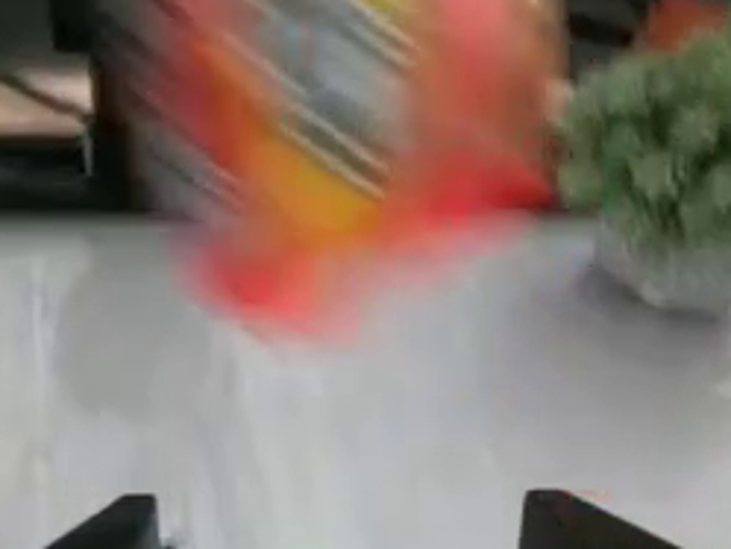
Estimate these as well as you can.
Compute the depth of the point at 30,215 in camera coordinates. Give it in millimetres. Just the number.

499

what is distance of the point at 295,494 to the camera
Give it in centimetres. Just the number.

36.8

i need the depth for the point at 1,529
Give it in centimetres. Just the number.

32.5

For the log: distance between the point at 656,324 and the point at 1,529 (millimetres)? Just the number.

343

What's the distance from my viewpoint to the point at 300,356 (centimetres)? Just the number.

44.0

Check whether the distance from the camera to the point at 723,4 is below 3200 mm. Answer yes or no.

yes

